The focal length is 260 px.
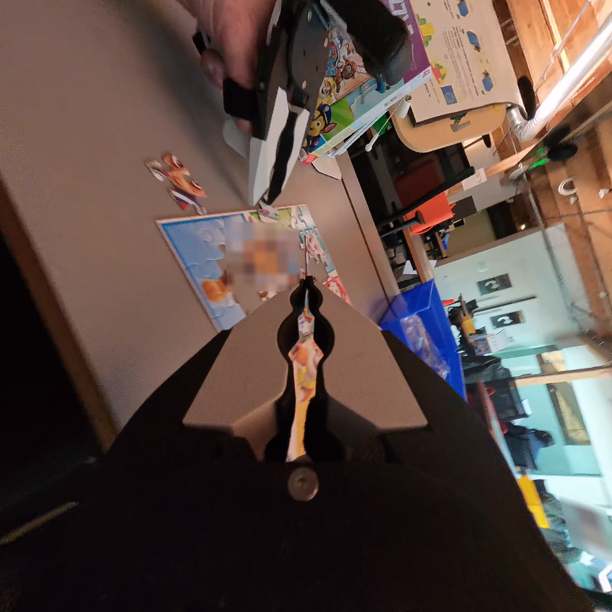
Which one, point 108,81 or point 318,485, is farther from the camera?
point 108,81

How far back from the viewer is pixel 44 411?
11.9cm

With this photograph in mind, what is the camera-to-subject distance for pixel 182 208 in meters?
0.206

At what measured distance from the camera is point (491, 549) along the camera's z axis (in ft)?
0.137

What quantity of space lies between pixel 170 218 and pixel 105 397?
0.425ft

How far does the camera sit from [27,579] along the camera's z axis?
0.335 feet

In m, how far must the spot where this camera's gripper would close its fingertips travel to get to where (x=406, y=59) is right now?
0.195

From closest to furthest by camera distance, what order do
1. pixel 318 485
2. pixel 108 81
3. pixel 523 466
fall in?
1. pixel 318 485
2. pixel 108 81
3. pixel 523 466

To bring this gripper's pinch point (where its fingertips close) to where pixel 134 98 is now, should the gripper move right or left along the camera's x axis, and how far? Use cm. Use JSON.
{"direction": "left", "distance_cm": 13.4}

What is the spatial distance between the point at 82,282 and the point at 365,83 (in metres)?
0.419

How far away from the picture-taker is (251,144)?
0.774 ft

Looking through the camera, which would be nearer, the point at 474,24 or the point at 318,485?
the point at 318,485

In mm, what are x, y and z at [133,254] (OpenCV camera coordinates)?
(-111, -33, 165)

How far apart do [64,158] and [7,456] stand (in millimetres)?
154

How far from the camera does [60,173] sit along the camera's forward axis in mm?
145

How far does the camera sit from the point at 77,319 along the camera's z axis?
13.2 centimetres

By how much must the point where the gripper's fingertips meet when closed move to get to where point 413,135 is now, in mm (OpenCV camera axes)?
(177, -268, 273)

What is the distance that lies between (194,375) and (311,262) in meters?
0.301

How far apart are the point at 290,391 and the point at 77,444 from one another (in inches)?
4.99

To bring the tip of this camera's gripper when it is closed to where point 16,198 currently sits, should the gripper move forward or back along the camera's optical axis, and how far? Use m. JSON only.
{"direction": "back", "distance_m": 0.026}

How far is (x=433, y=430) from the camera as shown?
6.3 centimetres

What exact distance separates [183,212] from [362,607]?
233 millimetres

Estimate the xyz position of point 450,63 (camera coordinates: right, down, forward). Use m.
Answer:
(0.242, -0.407, 0.431)

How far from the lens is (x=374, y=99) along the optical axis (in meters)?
0.358

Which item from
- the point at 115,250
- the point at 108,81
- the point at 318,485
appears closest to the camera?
the point at 318,485

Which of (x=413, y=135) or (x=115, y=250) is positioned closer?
(x=115, y=250)

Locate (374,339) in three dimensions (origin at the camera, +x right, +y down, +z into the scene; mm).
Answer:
(24, 12, 92)
